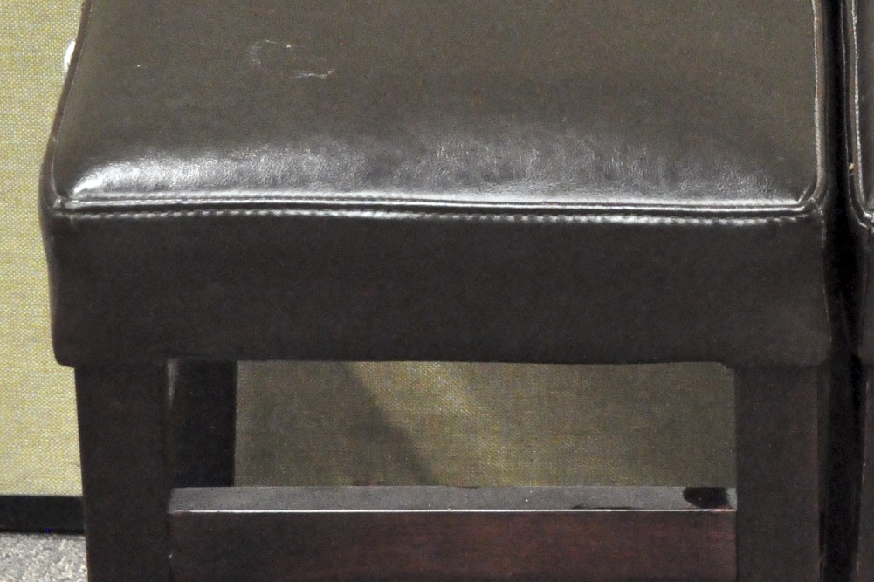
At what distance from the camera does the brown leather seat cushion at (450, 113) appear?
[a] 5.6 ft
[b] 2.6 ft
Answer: a
